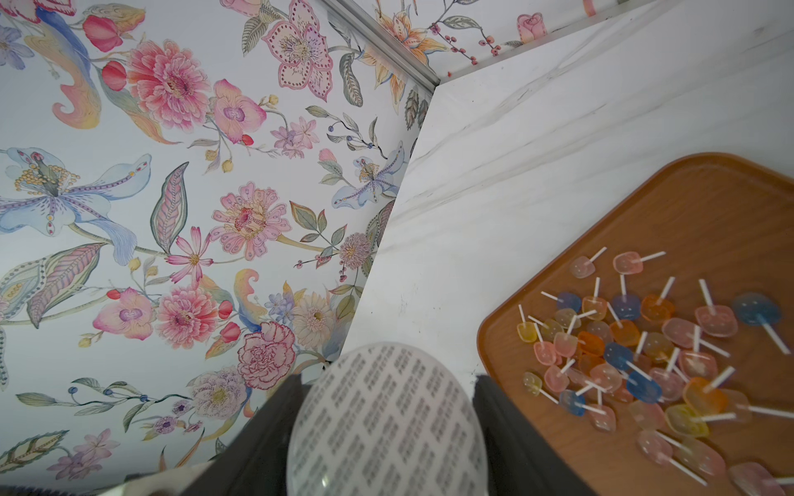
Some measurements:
Measured against the claw, the tray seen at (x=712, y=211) lies right.
For the fingertips to be even with the tray, the arm must advance 7in.
